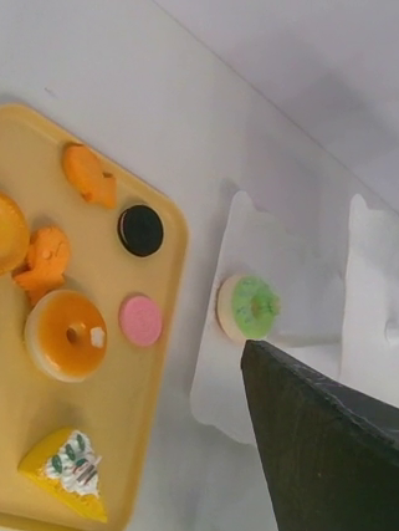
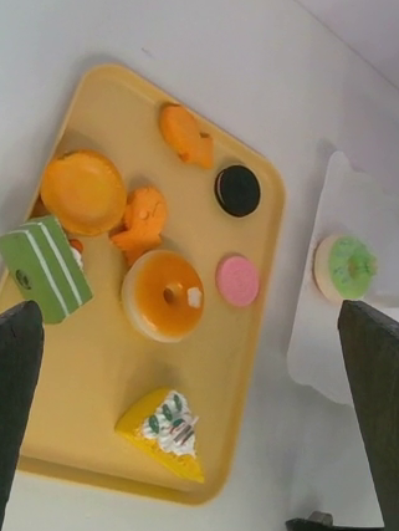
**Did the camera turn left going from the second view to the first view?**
No

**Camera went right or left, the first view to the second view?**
Left

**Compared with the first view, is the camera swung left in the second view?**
Yes

